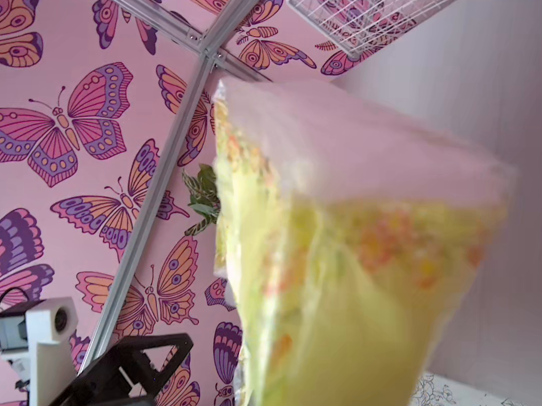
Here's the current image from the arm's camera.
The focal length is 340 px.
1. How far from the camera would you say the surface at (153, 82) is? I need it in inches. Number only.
30.3
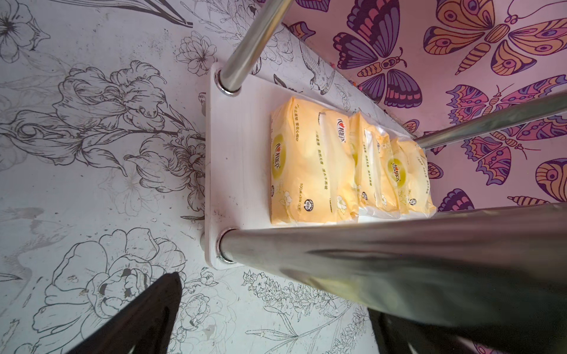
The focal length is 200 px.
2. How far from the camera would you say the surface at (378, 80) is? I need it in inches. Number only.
20.0
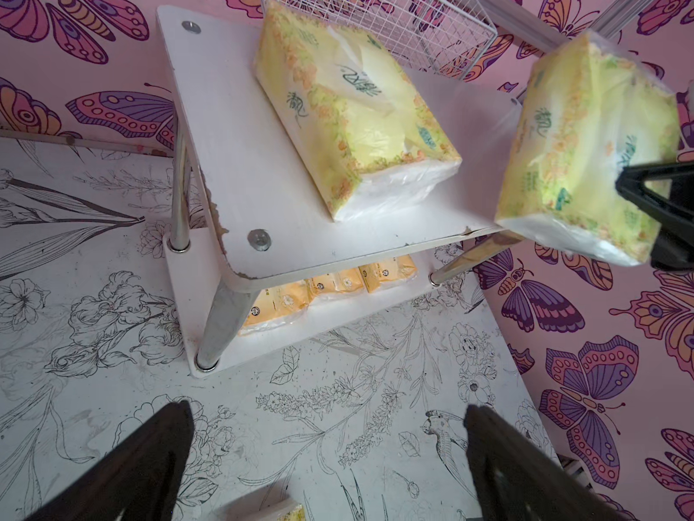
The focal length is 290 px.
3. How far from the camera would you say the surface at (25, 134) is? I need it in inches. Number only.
17.0
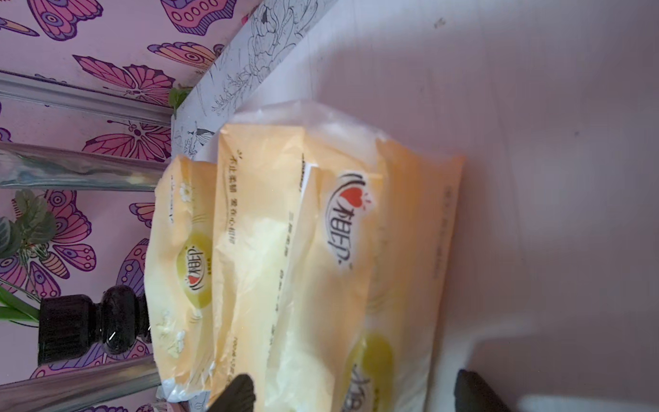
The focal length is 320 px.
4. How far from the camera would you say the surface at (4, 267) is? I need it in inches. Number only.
23.2
